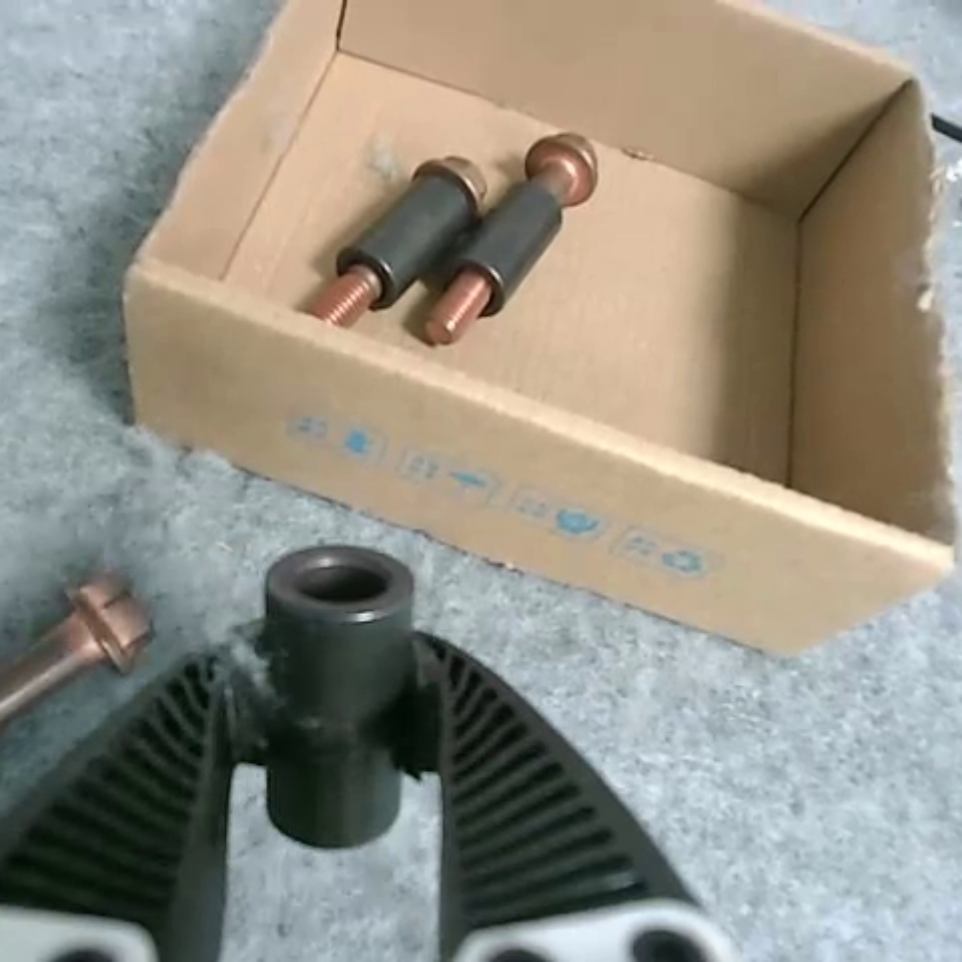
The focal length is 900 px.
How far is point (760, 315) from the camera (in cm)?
25.1
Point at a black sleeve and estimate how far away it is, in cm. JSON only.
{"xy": [335, 692], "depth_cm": 10.7}
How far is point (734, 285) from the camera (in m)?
0.26
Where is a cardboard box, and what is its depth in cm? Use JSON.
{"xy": [522, 502], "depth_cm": 17.4}
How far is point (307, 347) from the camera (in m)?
0.15
